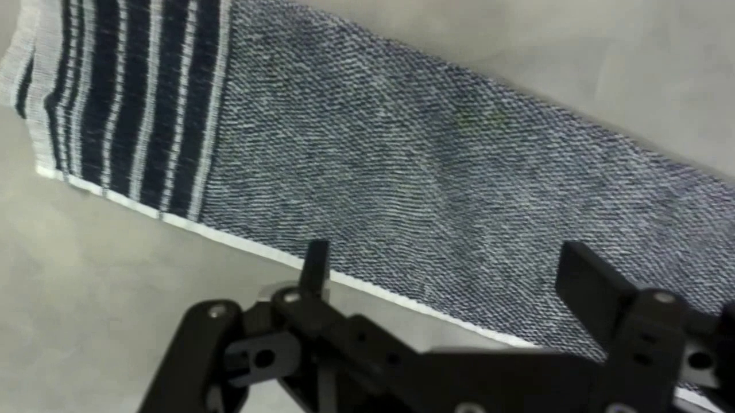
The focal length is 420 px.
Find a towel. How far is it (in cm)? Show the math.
Pixel: (396, 161)
Endpoints: (334, 270), (414, 50)
Size in pixels = √((414 − 334)² + (270 − 50)²) = 234 px
Real size ≈ 15.6 cm
Distance from the camera = focal length × real size ÷ size in pixels = 420 × 15.6 ÷ 234 = 28.0 cm
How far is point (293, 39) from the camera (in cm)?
24.8
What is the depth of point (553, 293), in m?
0.292
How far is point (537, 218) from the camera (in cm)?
27.3
